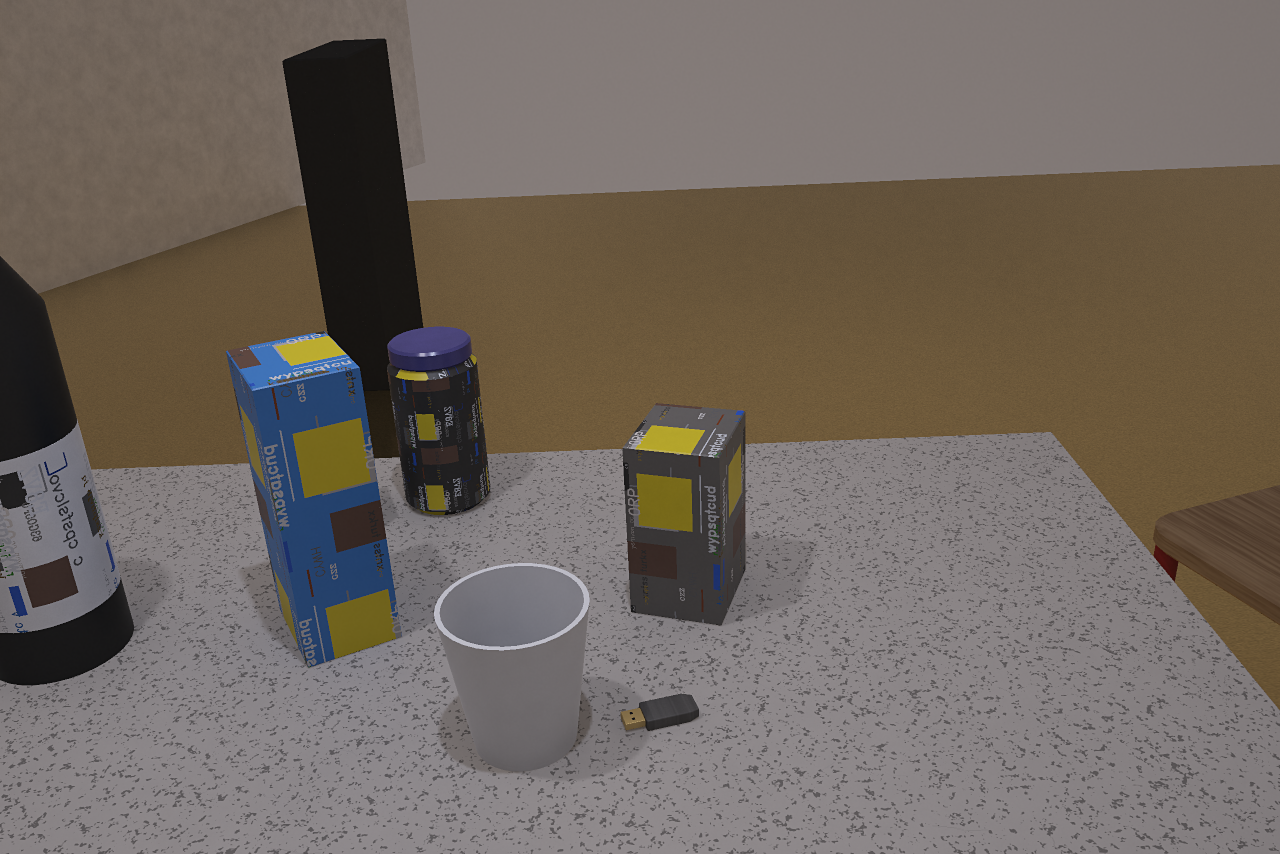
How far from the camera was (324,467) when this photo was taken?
2.179 feet

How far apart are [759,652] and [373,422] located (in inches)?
89.31

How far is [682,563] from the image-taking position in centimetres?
71.9

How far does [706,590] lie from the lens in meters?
0.72

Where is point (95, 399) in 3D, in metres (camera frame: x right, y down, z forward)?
(-1.508, -0.076, 3.057)

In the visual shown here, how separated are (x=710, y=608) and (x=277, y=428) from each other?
0.970 ft

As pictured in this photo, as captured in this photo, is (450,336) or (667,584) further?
(450,336)

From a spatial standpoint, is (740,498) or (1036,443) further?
(1036,443)

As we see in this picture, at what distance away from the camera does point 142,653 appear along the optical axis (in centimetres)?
72.9

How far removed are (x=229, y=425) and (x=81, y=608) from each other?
227.1 centimetres

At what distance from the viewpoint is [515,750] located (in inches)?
23.73

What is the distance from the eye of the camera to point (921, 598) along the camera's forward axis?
2.461 ft

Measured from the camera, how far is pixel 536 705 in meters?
0.59

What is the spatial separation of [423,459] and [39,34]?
3867mm

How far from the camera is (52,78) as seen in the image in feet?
12.98

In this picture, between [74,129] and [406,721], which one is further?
[74,129]

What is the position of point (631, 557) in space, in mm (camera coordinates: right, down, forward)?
(-6, 86, 729)
